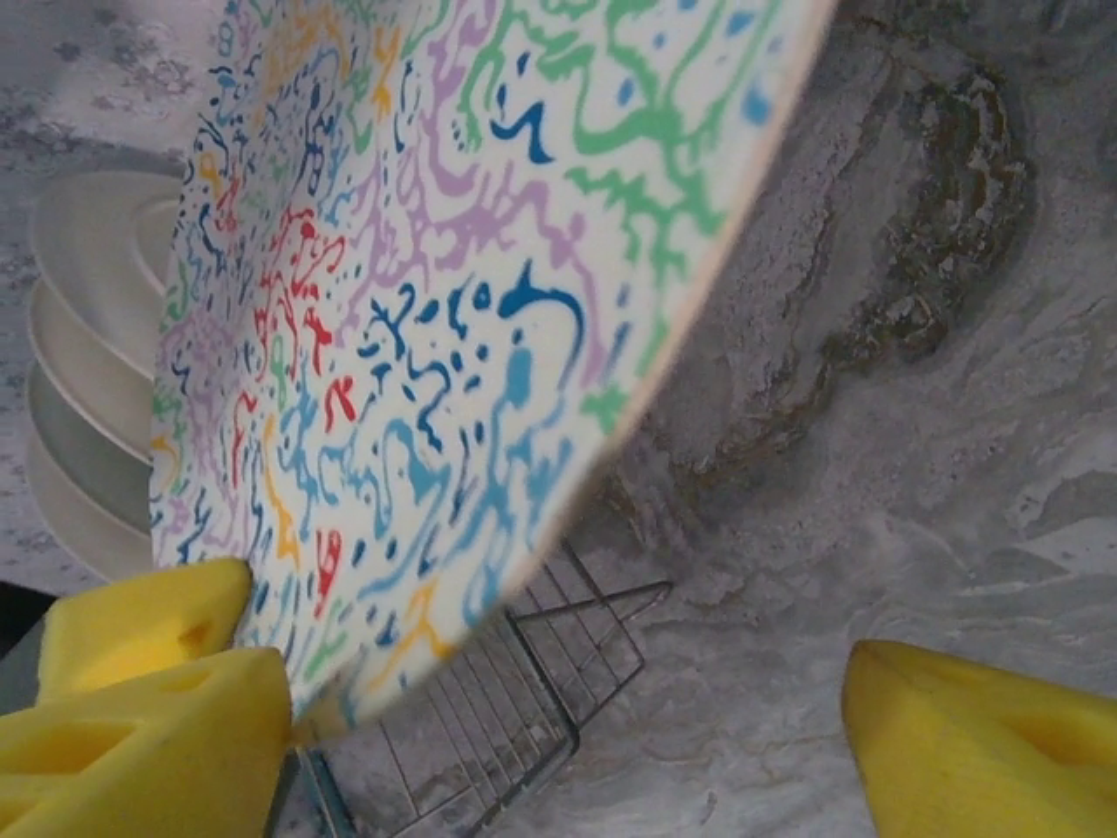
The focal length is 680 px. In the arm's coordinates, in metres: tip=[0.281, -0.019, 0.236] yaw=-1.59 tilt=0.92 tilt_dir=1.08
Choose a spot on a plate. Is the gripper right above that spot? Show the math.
Plate: pixel (463, 213)
Where the gripper would land: (1046, 481)
Gap right in the picture ≈ -0.006 m
Gap up in the picture ≈ 0.063 m
Picture right, in the arm's axes = (cos(yaw), sin(yaw)) = (cos(-1.59), sin(-1.59)) = (-0.019, -1.000)
Picture up, in the arm's axes = (-sin(yaw), cos(yaw)) = (1.000, -0.019)
Move = gap right × picture right + gap up × picture up = -0.006 × (-0.019, -1.000) + 0.063 × (1.000, -0.019) = (0.063, 0.005) m
Goal = tip + move = (0.281, -0.019) + (0.063, 0.005) = (0.344, -0.014) m
Length of the move = √(0.063² + 0.005²) = 0.063 m
Lined up (within 0.02 m)? 0.063 ≥ 0.02, so no
